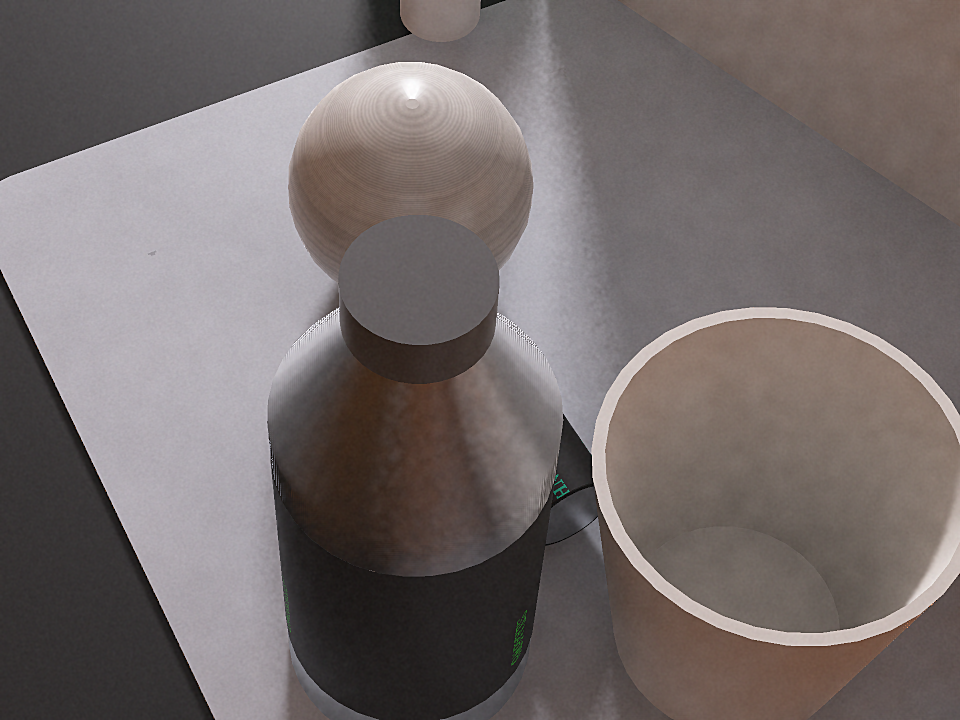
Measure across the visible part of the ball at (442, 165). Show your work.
True size ≈ 6.4 cm
Endpoints: (288, 178), (529, 159)
Size in pixels = √((529 - 288)² + (178 - 159)²) = 242 px
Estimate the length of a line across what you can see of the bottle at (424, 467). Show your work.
True size ≈ 5.8 cm
Endpoints: (271, 467), (556, 467)
Size in pixels = 556 - 271 = 285 px
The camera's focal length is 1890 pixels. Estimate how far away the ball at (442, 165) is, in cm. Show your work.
Distance from the camera = focal length · true size / size in pixels = 1890 · 6.4 / 242 = 50.0 cm
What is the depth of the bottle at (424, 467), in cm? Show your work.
Distance from the camera = focal length · true size / size in pixels = 1890 · 5.8 / 285 = 38.5 cm
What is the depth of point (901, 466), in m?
0.444
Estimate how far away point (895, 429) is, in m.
0.442
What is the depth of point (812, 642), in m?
0.392
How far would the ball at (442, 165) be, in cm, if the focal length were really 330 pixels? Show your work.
Distance from the camera = focal length · true size / size in pixels = 330 · 6.4 / 242 = 8.7 cm
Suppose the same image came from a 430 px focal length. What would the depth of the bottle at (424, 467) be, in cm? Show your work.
Distance from the camera = focal length · true size / size in pixels = 430 · 5.8 / 285 = 8.8 cm
